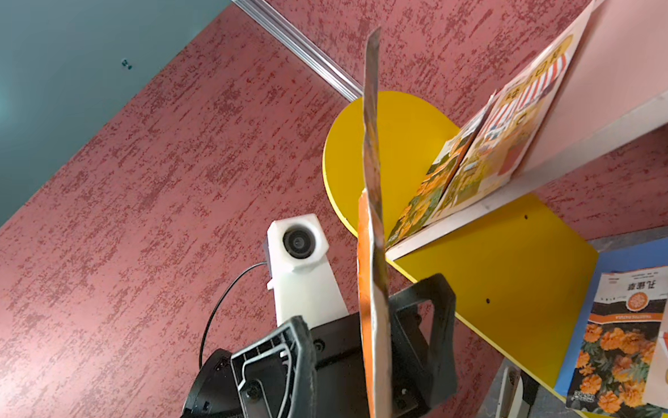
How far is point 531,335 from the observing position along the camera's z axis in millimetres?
440

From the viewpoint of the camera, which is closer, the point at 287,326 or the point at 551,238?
the point at 287,326

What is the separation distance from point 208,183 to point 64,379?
40.7cm

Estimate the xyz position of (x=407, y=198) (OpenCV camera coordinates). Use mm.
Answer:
(90, -11, 453)

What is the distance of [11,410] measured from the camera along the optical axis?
2.295 feet

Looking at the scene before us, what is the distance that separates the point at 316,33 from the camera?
2.855 feet

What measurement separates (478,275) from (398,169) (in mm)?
155

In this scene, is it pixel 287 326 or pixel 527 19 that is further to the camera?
pixel 527 19

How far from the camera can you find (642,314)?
37.2 cm

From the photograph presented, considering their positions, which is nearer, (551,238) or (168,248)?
(551,238)

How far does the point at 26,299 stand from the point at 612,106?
0.90 m

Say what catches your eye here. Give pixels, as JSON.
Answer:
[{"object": "bag", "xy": [372, 258]}]

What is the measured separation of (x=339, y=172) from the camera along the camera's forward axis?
1.451 ft

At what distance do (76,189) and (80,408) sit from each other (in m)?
0.37

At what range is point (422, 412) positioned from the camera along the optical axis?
0.655ft

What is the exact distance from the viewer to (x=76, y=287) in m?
0.75

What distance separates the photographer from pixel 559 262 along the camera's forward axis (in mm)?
479

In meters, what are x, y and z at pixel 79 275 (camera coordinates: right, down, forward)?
(-0.456, 0.117, 0.760)
